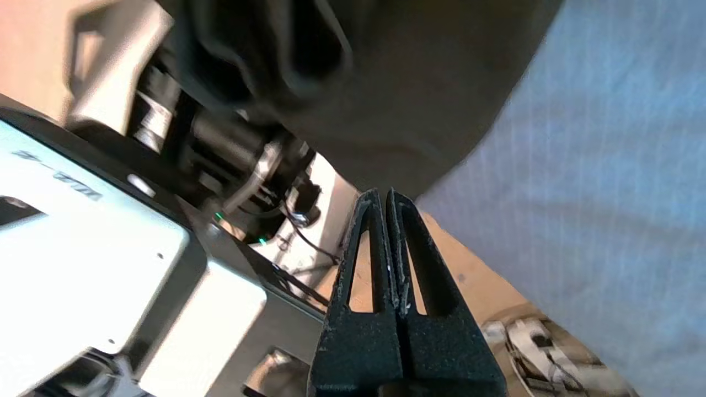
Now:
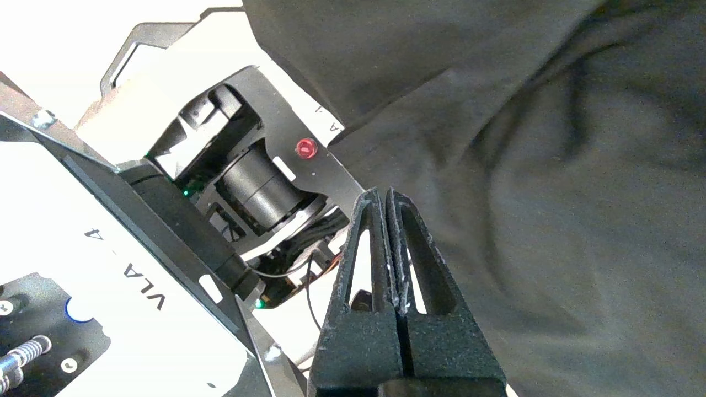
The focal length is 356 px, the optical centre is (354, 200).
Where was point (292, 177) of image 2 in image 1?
[245, 115]
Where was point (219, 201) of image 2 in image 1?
[196, 157]
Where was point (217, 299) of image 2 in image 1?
[148, 192]
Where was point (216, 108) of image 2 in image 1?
[165, 74]
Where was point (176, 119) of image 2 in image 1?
[137, 94]
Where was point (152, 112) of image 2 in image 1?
[113, 94]
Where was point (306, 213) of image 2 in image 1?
[274, 146]
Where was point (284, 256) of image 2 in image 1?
[274, 195]
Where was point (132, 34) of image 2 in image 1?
[74, 30]
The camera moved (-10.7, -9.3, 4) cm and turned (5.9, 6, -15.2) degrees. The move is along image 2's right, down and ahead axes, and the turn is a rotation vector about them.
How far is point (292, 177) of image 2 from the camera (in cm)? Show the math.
Match in image 1: (245, 115)
Lens distortion: small
Corrected for the turn = (245, 115) rotated by (-5.9, -6, 15.2) degrees = (228, 120)
Disparity in x = 228 − 292 = -64 px
Pixels from centre = 228 − 354 = -126 px
Depth = (focal length × move right − pixels from centre × move ahead) / disparity = (356 × (-10.7) − (-126) × 4) / (-64) = (-3809.2 − (-504)) / (-64) = -3305.2 / (-64) = 51.6 cm
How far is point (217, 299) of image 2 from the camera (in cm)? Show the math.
Match in image 1: (148, 192)
Lens distortion: small
Corrected for the turn = (148, 192) rotated by (-5.9, -6, 15.2) degrees = (102, 167)
Disparity in y = 167 − 299 = -132 px
Pixels from centre = 167 − 200 = -33 px
Depth = (focal length × move down − pixels from centre × move ahead) / disparity = (356 × (-9.3) − (-33) × 4) / (-132) = (-3310.8 − (-132)) / (-132) = -3178.8 / (-132) = 24.1 cm
